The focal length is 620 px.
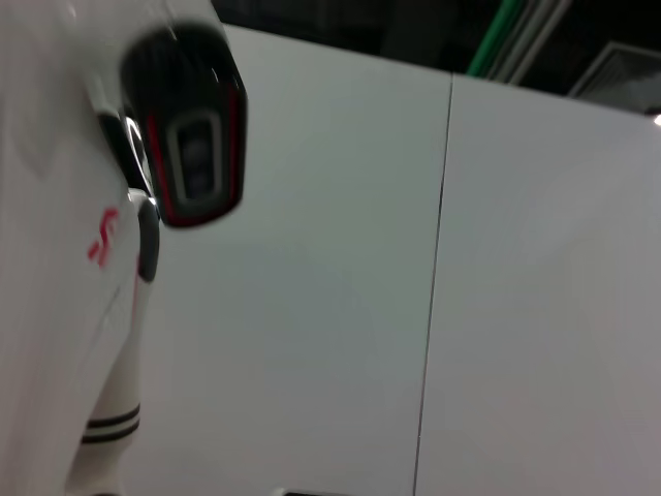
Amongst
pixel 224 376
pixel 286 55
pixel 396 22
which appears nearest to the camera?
pixel 224 376

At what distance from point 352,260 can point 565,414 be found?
0.361 meters

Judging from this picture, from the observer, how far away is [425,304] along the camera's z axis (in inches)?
34.48

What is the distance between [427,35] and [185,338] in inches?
80.67

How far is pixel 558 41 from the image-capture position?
2.279 m

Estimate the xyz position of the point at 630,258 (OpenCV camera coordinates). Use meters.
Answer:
(0.441, 0.014, 0.949)

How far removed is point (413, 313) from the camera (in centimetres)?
87.0

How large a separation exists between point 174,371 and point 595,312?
23.52 inches

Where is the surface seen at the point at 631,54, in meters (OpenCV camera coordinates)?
(0.937, -0.623, 2.013)

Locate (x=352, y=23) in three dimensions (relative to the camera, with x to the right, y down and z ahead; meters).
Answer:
(0.060, -0.892, 2.480)

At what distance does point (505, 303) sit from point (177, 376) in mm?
462

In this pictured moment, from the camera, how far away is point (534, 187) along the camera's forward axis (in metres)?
0.953

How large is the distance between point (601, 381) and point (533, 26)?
5.261 ft

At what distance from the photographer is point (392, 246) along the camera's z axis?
2.919 ft

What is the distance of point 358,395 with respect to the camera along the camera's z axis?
0.828m

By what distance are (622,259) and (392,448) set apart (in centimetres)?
45.0

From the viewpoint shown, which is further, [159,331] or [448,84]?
[448,84]

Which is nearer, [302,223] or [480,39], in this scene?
[302,223]

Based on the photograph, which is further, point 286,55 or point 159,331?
point 286,55

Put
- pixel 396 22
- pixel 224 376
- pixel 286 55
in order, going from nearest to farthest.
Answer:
pixel 224 376 < pixel 286 55 < pixel 396 22

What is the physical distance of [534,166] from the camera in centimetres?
96.3

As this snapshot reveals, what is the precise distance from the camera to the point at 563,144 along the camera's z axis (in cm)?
98.2

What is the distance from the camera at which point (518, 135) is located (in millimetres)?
971
